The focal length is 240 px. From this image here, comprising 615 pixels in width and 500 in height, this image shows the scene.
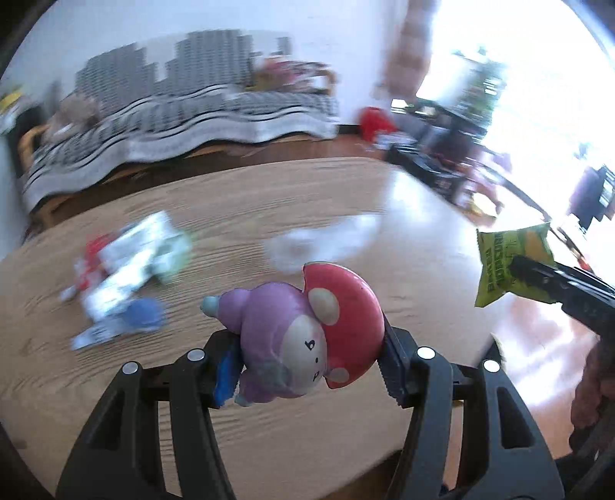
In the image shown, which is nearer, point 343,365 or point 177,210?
point 343,365

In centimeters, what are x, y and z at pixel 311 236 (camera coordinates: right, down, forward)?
(0.3, -1.7, 30.1)

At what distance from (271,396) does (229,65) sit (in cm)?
163.9

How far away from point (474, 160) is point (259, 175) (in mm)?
1622

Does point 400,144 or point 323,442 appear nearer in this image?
point 323,442

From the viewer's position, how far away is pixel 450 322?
26.8 centimetres

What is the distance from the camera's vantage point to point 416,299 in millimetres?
290

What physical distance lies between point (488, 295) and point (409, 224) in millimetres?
262

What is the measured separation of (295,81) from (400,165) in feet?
2.587

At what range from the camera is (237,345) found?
0.085 metres

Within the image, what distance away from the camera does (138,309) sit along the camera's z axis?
7.29 inches

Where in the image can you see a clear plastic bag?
(326, 242)

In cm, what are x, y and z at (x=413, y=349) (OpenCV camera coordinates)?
(3.9, 3.8, 7.8)

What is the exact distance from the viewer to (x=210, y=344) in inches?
3.18

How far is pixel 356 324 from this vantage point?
0.088 m

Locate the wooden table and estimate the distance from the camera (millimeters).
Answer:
(230, 215), 358 millimeters

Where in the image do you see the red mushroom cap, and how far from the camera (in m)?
(355, 327), 0.088 m

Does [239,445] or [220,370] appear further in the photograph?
[239,445]

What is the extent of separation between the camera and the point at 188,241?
30.7 centimetres

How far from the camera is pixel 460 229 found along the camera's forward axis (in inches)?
17.14
